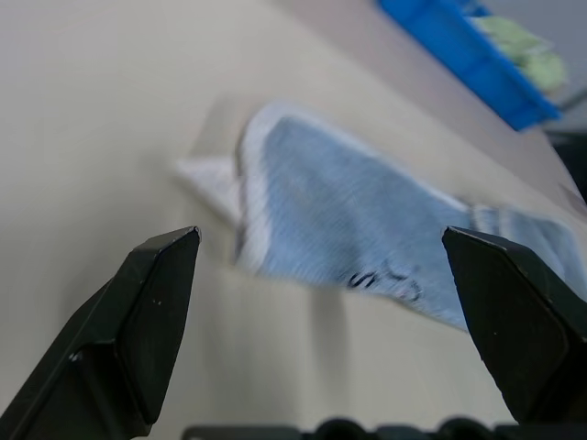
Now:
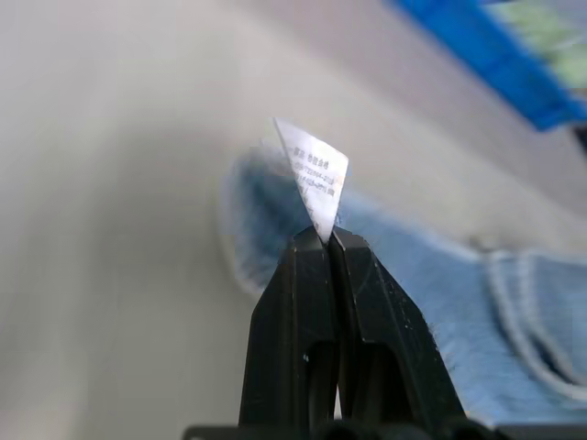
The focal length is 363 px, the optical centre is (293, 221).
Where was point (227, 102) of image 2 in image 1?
[248, 59]
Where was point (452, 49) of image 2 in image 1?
[434, 52]
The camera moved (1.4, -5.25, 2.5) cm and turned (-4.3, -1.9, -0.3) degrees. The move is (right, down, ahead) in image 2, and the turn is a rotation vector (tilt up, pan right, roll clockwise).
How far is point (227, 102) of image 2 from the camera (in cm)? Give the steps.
Same point in image 1: (248, 59)
Lens distortion: small
Corrected for the turn = (248, 59) rotated by (4.3, 1.9, 0.3) degrees = (260, 26)
Shift in y = 26 - 102 = -76 px
Pixels from centre = 26 - 221 = -195 px
Depth = (focal length × move down - pixels from centre × move ahead) / shift = (363 × (-5.25) - (-195) × 2.5) / (-76) = (-1905.75 - (-487.5)) / (-76) = -1418.25 / (-76) = 18.7 cm
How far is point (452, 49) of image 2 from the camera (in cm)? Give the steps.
Same point in image 1: (434, 52)
Lens distortion: small
Corrected for the turn = (434, 52) rotated by (4.3, 1.9, 0.3) degrees = (455, 16)
Shift in y = 16 - 49 = -33 px
Pixels from centre = 16 - 221 = -205 px
Depth = (focal length × move down - pixels from centre × move ahead) / shift = (363 × (-5.25) - (-205) × 2.5) / (-33) = (-1905.75 - (-512.5)) / (-33) = -1393.25 / (-33) = 42.2 cm
